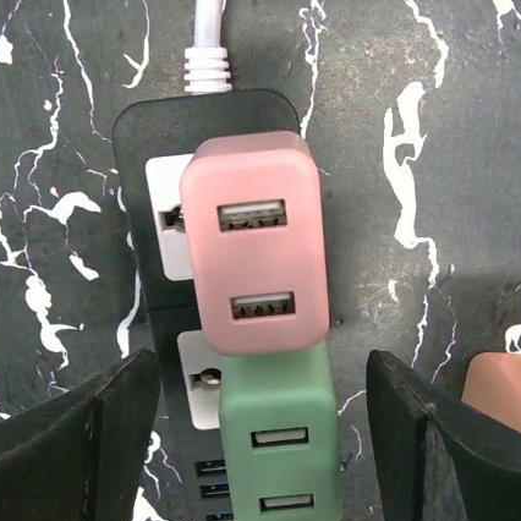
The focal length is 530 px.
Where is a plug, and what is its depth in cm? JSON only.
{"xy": [252, 198], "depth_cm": 9.6}
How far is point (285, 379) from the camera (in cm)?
11.5
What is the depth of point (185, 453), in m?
0.172
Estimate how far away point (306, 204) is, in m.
0.097
